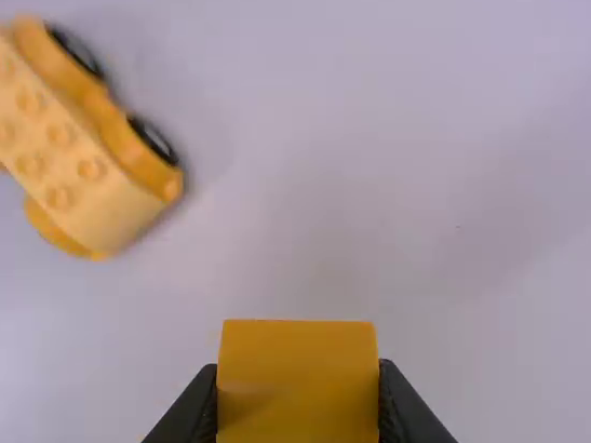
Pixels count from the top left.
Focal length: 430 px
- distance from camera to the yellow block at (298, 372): 8.5 centimeters
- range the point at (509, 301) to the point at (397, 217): 6.8 centimeters
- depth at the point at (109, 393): 20.7 centimeters
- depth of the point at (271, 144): 19.8 centimeters
